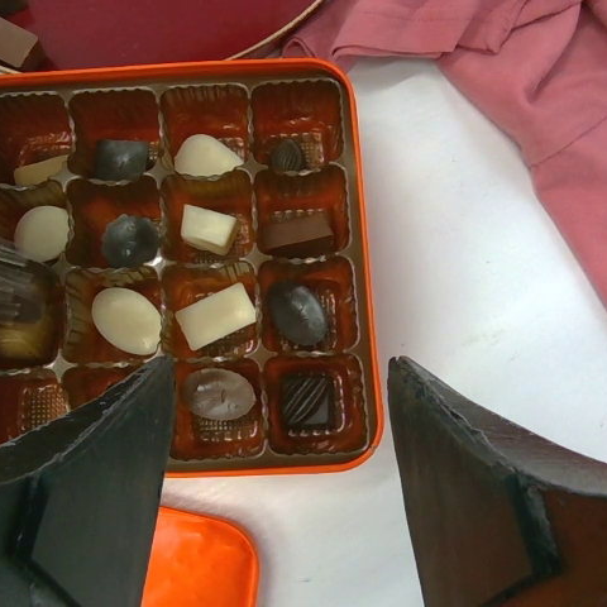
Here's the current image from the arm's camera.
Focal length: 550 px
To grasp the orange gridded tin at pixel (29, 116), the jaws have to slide left.
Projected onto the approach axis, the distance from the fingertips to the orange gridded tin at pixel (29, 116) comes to 16 centimeters.
